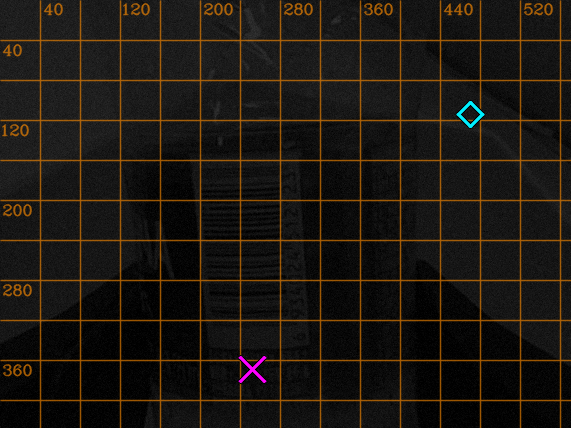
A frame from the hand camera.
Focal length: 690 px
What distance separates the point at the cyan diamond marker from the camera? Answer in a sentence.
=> The estimated depth of the point at the cyan diamond marker from the camera is 56.5 centimetres.
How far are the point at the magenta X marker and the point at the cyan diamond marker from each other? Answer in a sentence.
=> A straight line from the point at the magenta X marker to the point at the cyan diamond marker would be 48.9 centimetres long.
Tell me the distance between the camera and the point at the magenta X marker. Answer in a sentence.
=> The point at the magenta X marker lies at roughly 11.6 centimetres from the camera.
